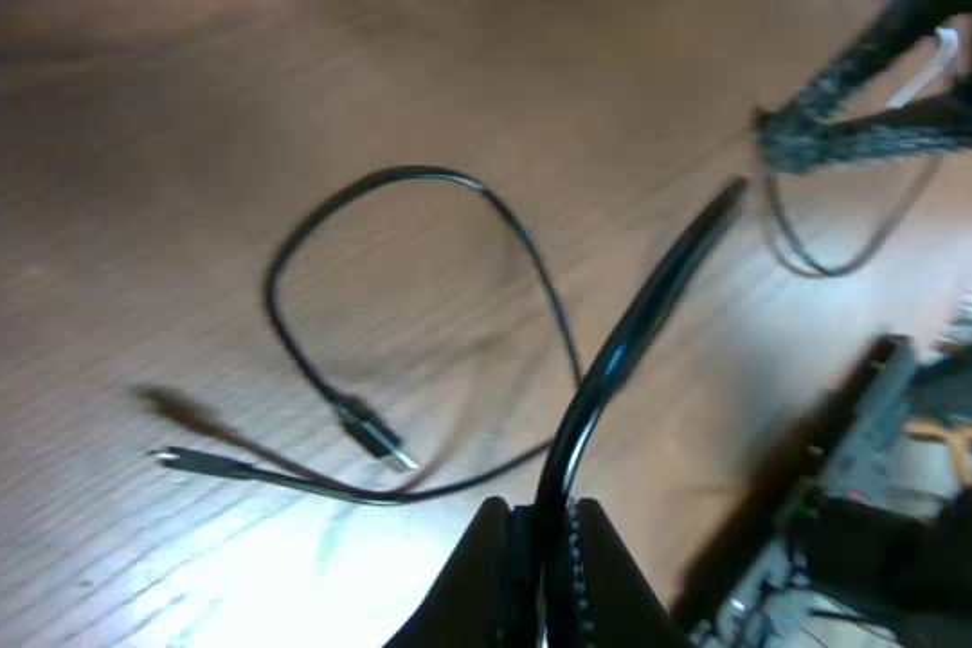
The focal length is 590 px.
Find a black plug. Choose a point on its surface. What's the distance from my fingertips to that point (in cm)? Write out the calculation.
Where the fingertips would meet: pixel (538, 531), depth ~ 9.5 cm
Black plug: pixel (362, 422), depth ~ 25.5 cm
Ahead = object depth - fingertip depth = 25.5 - 9.5 = 16.0 cm
Right of the fingertips ~ -7.8 cm
Down from the fingertips ~ 0.9 cm
Distance = sqrt(ahead**2 + right**2 + down**2) = sqrt(16.0**2 + (-7.8)**2 + 0.9**2) = 17.8 cm
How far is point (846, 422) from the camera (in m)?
0.439
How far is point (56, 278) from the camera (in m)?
0.197
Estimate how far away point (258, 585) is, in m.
0.232
